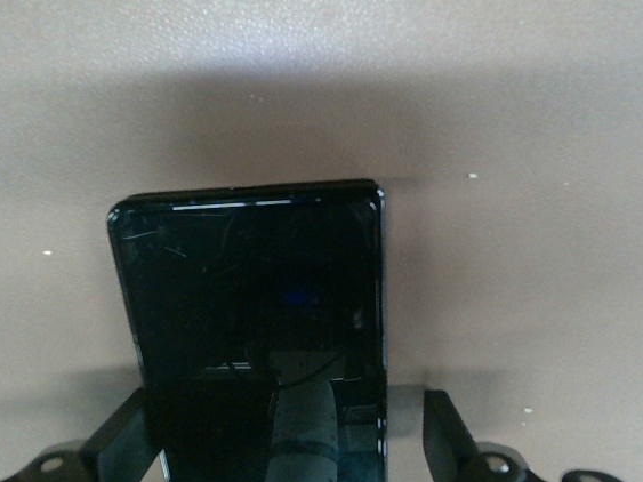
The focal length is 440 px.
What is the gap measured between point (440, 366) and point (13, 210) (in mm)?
133

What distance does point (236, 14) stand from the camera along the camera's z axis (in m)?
0.105

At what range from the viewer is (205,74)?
110 millimetres

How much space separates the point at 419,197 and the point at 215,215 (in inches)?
2.18

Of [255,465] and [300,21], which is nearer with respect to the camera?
[300,21]

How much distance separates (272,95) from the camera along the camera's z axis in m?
0.112

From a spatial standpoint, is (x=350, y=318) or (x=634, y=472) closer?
(x=350, y=318)

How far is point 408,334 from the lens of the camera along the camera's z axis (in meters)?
0.137

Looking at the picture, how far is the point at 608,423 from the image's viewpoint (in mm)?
152

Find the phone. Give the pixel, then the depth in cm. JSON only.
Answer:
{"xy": [258, 342], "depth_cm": 12.3}

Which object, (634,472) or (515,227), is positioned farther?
(634,472)

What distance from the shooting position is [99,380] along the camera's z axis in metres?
0.140

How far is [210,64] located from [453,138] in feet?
0.214

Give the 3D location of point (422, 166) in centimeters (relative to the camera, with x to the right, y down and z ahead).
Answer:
(2.7, -2.0, 11.9)

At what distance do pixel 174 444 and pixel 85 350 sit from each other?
0.131 ft

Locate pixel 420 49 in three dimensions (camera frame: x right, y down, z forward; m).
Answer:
(0.025, -0.048, 0.109)

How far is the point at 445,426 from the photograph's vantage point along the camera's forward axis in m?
0.122

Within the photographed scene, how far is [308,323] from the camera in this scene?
12.1 centimetres
